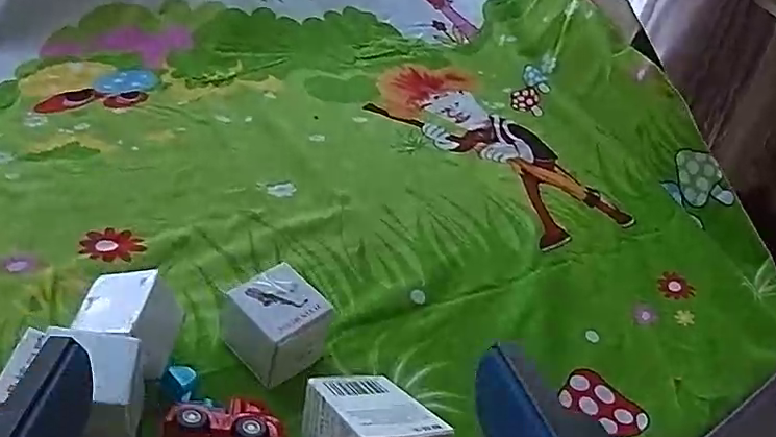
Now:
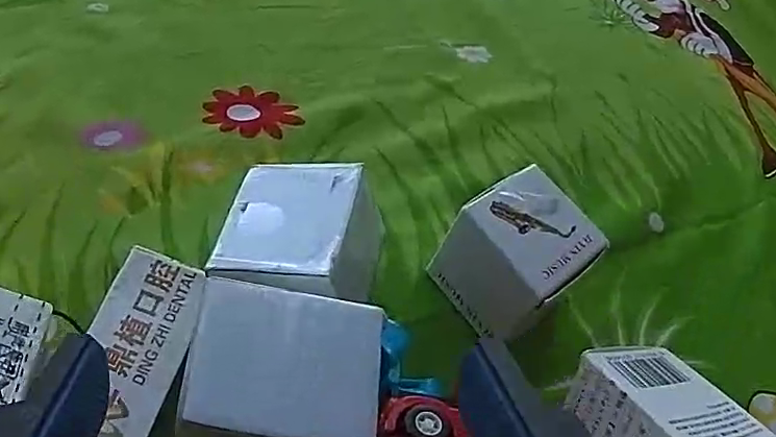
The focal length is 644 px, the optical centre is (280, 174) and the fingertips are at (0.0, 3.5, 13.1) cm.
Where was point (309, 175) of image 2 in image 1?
[130, 278]
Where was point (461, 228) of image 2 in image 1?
[228, 306]
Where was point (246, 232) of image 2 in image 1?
[89, 313]
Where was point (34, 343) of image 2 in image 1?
out of view
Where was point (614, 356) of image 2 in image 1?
[330, 380]
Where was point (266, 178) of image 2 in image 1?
[106, 282]
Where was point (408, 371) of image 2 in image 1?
[197, 395]
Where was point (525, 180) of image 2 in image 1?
[277, 273]
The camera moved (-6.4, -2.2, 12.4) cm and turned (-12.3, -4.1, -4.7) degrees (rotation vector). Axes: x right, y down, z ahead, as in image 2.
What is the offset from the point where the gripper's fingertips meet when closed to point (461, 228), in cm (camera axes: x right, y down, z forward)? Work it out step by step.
Same point in image 1: (228, 306)
Lens distortion: small
Corrected for the turn = (228, 306) rotated by (12.3, 4.1, 4.7) degrees = (270, 163)
Parallax in x = 270 - 461 = -191 px
Pixels from centre = 270 - 280 = -10 px
Depth = (focal length * move right - pixels from centre * move ahead) / parallax = (644 * (-6.4) - (-10) * 12.4) / (-191) = (-4121.6 - (-124)) / (-191) = -3997.6 / (-191) = 20.9 cm
Right of the camera ≈ 6.1 cm
Down from the camera ≈ 1.8 cm
From the fingertips = (right, down, depth) - fingertips = (6.1, 1.8, 20.9) - (0.0, 3.5, 13.1) = (6.1, -1.7, 7.8) cm
Between the fingers? no
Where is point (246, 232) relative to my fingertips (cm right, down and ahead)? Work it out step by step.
Same point in image 1: (89, 313)
Lens distortion: too large to triangulate
Depth by eye ≈ 19.2 cm
Right of the camera = (x - centre x) * depth / focal length = (246 - 280) * 19.2 / 644 = -1.0 cm
Down from the camera = (y - centre y) * depth / focal length = (232 - 174) * 19.2 / 644 = 1.7 cm
From the fingertips = (right, down, depth) - fingertips = (-1.0, 1.7, 19.2) - (0.0, 3.5, 13.1) = (-1.0, -1.8, 6.1) cm
Between the fingers? no
